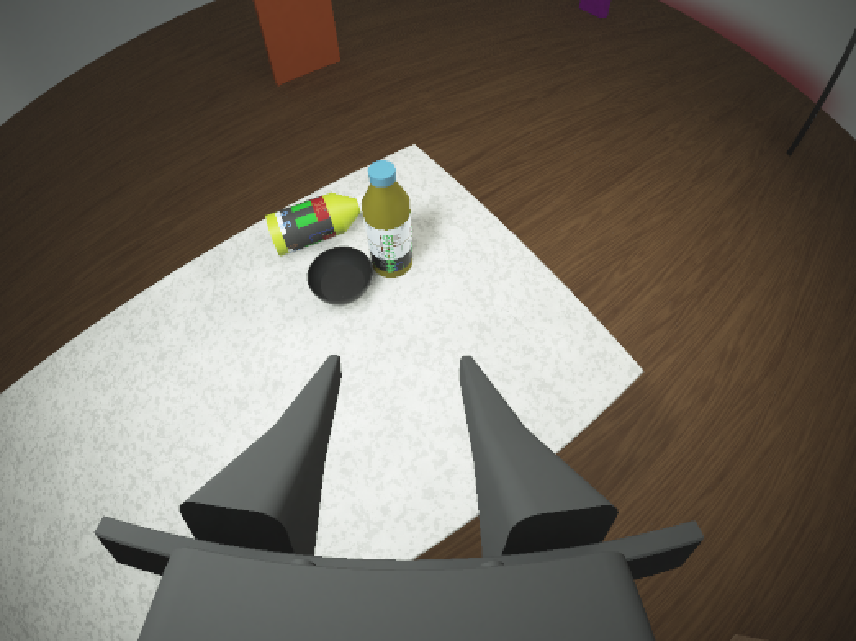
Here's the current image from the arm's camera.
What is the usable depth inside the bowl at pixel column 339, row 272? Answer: 0.9 inches
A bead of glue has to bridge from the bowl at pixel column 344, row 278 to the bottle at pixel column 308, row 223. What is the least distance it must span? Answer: 1.0 inches
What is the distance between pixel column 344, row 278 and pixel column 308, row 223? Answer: 3.6 inches
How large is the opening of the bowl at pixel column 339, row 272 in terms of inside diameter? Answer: 3.3 inches
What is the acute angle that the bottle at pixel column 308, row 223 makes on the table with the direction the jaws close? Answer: 22°
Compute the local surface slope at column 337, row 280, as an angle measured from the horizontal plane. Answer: 0°
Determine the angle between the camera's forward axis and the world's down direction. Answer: 27°
